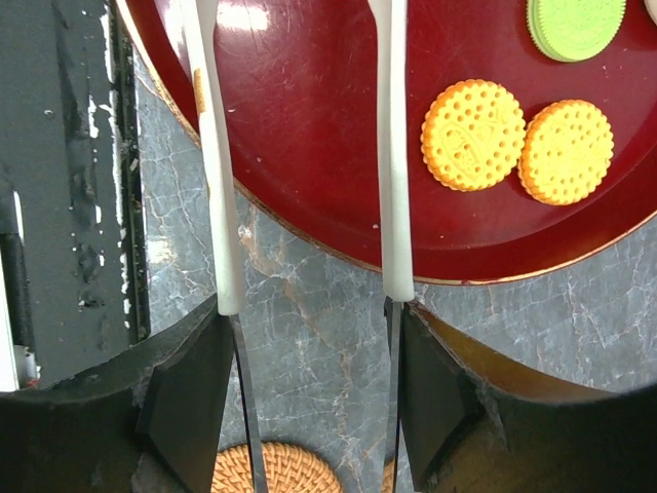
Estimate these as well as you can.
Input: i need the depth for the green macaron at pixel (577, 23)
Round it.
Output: 20 centimeters or so.
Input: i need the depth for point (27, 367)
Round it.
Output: 19 centimeters or so.
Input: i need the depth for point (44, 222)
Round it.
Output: 18 centimeters or so.
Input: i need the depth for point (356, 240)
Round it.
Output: 20 centimeters or so.
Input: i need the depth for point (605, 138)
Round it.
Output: 21 centimeters or so.
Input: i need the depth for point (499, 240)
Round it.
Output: 22 centimeters or so.
